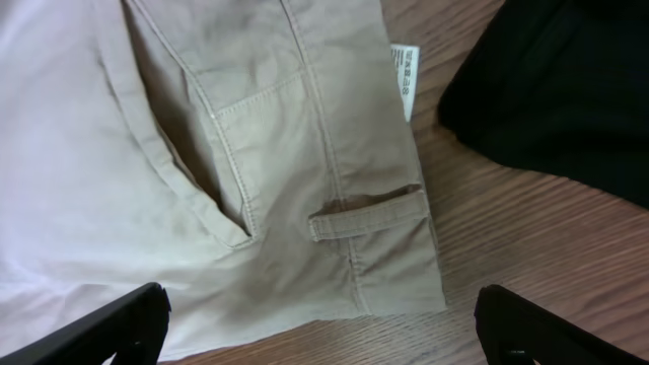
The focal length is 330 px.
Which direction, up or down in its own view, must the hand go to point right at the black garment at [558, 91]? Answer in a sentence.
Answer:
To line up on the black garment at [558, 91], the camera view shows the gripper should go up.
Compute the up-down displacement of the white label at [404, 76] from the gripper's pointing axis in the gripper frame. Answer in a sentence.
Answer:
Viewed through the wrist-mounted camera, the white label at [404, 76] is displaced vertically from the gripper's boresight by 4.8 cm up.
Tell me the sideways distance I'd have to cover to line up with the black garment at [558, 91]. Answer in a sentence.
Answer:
The side offset from the fingertips to the black garment at [558, 91] works out to 12.1 cm to the right.
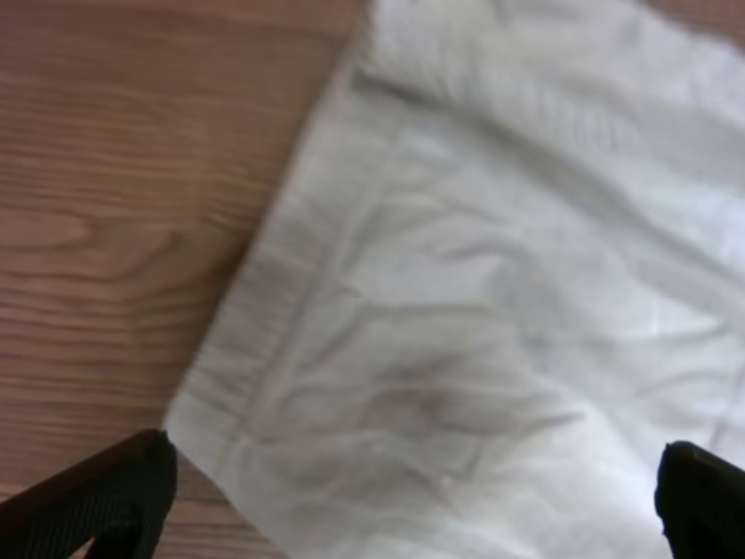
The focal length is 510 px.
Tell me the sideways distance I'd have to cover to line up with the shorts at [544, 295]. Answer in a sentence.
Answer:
The side offset from the fingertips to the shorts at [544, 295] works out to 5.5 cm to the right.
